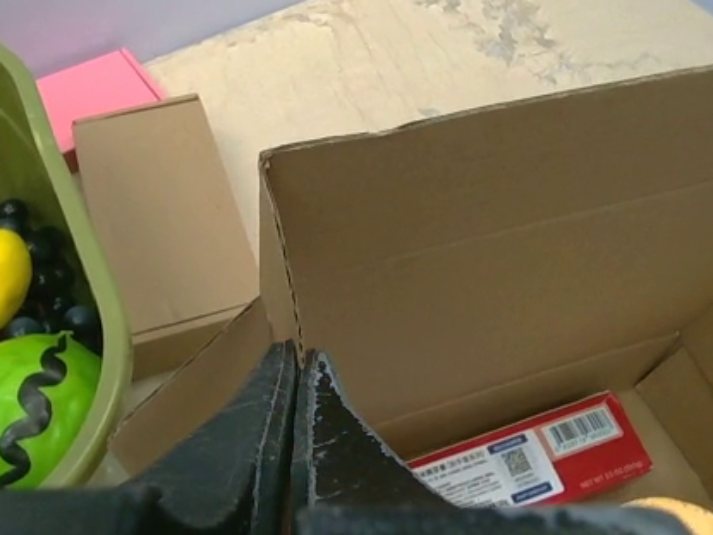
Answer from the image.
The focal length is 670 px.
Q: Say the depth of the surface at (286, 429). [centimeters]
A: About 9.8 cm
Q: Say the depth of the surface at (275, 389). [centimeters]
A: About 11.4 cm
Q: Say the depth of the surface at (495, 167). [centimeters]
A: About 16.5 cm
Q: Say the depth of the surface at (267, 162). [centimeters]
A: About 13.9 cm
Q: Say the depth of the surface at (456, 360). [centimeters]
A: About 27.5 cm
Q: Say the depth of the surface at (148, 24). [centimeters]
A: About 54.1 cm
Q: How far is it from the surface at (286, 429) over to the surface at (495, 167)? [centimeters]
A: About 9.4 cm
